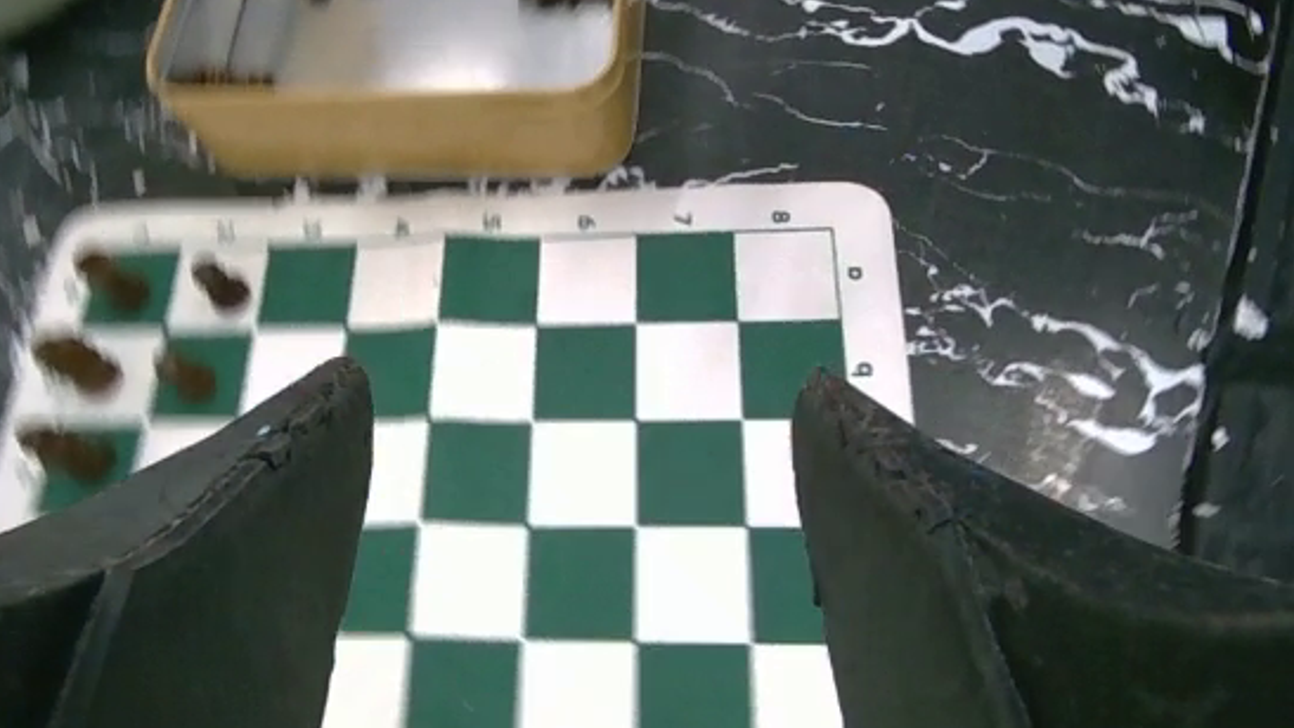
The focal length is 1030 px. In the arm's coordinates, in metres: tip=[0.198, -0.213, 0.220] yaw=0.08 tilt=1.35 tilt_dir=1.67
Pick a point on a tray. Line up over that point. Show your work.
Tray: at (351, 109)
Going straight down, the gripper lands at: (638, 601)
Offset right in the image ≈ -0.100 m
Offset up in the image ≈ 0.169 m
Image right, in the arm's axes = (cos(yaw), sin(yaw)) = (cos(0.08), sin(0.08)) = (0.997, 0.080)
Image up, in the arm's axes = (-sin(yaw), cos(yaw)) = (-0.080, 0.997)
Move = offset right × image right + offset up × image up = -0.100 × (0.997, 0.080) + 0.169 × (-0.080, 0.997) = (-0.113, 0.160) m
Target = tip + move = (0.198, -0.213) + (-0.113, 0.160) = (0.085, -0.053) m
Distance to move = √((-0.113)² + 0.160²) = 0.196 m
Lined up before the move (within 0.02 m)? 0.196 ≥ 0.02, so no
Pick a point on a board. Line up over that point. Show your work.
Board: at (587, 334)
Going straight down, the gripper lands at: (638, 601)
Offset right in the image ≈ -0.016 m
Offset up in the image ≈ 0.095 m
Image right, in the arm's axes = (cos(yaw), sin(yaw)) = (cos(0.08), sin(0.08)) = (0.997, 0.080)
Image up, in the arm's axes = (-sin(yaw), cos(yaw)) = (-0.080, 0.997)
Move = offset right × image right + offset up × image up = -0.016 × (0.997, 0.080) + 0.095 × (-0.080, 0.997) = (-0.024, 0.093) m
Target = tip + move = (0.198, -0.213) + (-0.024, 0.093) = (0.174, -0.120) m
Distance to move = √((-0.024)² + 0.093²) = 0.096 m
Lined up before the move (within 0.02 m)? 0.096 ≥ 0.02, so no
